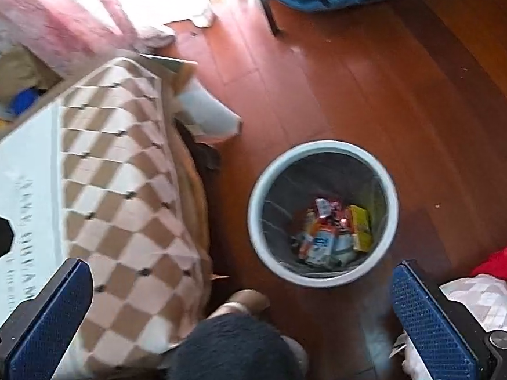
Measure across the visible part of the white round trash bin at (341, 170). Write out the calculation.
Actual span ~ 25.5 cm
Opposite edges: (247, 214), (398, 214)
Span in pixels = 398 - 247 = 151 px
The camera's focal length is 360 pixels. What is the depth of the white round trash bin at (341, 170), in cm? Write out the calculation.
Depth = focal length * actual span / span in pixels = 360 * 25.5 / 151 = 60.8 cm
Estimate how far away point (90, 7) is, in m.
1.09
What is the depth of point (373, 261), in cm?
51.1
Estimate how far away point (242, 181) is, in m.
0.97
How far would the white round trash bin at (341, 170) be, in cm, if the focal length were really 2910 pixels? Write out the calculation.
Depth = focal length * actual span / span in pixels = 2910 * 25.5 / 151 = 491.4 cm
